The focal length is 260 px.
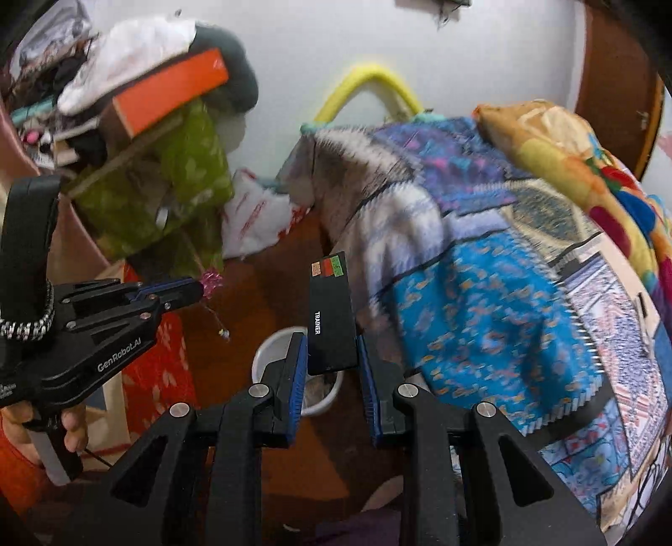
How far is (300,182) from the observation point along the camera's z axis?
1.906 feet

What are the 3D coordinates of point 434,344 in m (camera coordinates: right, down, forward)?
(0.122, 0.076, 0.272)

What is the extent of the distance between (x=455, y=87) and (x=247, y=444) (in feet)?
5.357

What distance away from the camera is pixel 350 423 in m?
0.574

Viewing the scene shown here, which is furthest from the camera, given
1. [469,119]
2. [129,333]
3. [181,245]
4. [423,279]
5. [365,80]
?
[365,80]

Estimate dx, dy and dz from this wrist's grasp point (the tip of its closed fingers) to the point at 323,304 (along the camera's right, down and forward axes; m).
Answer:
(-0.004, -0.022, 0.007)

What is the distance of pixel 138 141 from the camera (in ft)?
1.270

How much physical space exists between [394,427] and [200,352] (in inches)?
31.70

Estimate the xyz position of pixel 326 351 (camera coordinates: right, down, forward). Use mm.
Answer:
(-1, 34, 116)

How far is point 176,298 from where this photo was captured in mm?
158

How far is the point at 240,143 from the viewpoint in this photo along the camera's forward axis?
91.4 centimetres

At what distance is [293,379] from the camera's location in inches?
3.32

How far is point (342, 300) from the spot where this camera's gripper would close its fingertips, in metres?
0.026

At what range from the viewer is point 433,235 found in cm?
29.8

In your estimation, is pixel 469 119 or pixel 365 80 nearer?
pixel 469 119

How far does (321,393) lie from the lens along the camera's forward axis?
607 mm

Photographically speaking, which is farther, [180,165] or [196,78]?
[180,165]

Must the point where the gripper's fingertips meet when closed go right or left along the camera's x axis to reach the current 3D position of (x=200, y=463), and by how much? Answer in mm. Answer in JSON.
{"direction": "left", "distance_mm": 39}

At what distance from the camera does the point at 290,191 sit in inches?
24.72

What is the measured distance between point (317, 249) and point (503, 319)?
2.467 ft

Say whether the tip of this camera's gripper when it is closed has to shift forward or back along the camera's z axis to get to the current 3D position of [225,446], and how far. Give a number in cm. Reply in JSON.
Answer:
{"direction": "back", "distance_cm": 7.6}

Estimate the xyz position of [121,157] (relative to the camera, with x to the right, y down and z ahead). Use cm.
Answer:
(-45.4, -26.5, 38.7)

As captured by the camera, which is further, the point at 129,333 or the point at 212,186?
the point at 212,186

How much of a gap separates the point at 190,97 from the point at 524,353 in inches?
27.29

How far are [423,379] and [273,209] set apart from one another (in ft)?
2.516

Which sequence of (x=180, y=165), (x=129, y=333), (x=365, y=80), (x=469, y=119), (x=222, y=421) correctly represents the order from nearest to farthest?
(x=222, y=421)
(x=129, y=333)
(x=180, y=165)
(x=469, y=119)
(x=365, y=80)

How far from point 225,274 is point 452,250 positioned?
0.812 metres
